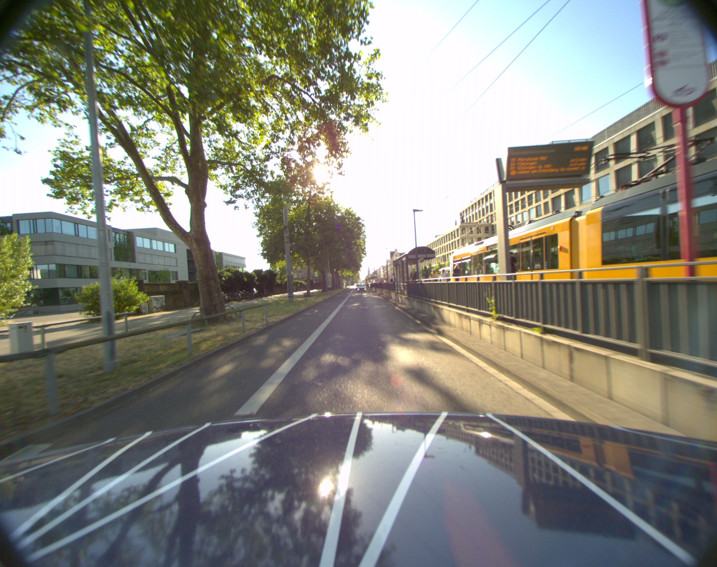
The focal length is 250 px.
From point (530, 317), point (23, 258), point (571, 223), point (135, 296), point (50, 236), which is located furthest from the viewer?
point (50, 236)

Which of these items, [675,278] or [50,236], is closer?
[675,278]

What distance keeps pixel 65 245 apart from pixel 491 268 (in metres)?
64.6

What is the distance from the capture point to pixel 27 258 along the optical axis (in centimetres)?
2132

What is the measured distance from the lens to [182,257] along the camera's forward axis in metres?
71.4

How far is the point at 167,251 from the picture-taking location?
65874 millimetres

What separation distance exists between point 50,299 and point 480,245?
7860cm

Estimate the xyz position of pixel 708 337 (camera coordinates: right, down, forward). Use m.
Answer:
(2.78, 0.41, 2.01)

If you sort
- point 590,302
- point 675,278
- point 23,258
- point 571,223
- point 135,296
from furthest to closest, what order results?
point 23,258 > point 135,296 > point 571,223 > point 675,278 > point 590,302

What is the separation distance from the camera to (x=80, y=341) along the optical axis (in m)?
9.07

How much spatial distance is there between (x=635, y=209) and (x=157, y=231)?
89475 mm

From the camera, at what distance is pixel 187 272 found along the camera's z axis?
73.1m

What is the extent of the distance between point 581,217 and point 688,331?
8.50 m

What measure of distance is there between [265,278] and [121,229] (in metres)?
40.1

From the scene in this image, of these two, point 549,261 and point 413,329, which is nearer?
point 413,329

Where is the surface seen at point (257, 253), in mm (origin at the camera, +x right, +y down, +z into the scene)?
(-11809, -3794, 29112)

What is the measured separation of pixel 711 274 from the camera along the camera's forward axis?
17.3ft

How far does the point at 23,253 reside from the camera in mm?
20831

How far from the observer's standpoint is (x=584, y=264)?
8.36 metres

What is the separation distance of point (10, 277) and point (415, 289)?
3032cm

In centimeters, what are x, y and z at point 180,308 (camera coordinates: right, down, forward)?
(-1513, 185, 2128)

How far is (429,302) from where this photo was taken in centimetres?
1037
